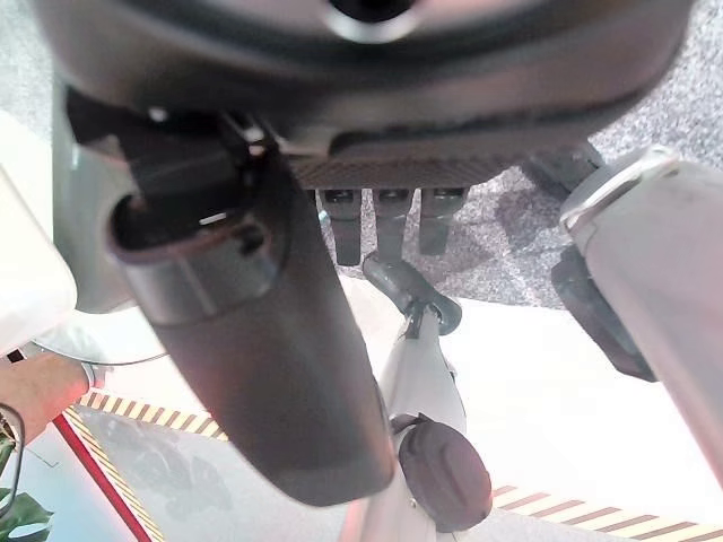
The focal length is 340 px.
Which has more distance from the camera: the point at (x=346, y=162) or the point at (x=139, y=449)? point at (x=139, y=449)
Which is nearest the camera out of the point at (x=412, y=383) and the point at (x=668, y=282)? point at (x=668, y=282)
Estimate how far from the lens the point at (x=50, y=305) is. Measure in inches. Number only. 10.3
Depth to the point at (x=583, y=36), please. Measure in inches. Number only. 1.7
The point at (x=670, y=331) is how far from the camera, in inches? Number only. 5.6
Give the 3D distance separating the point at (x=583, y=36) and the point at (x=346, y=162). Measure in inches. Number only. 1.6
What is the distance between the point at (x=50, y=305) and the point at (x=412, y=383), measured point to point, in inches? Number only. 12.9
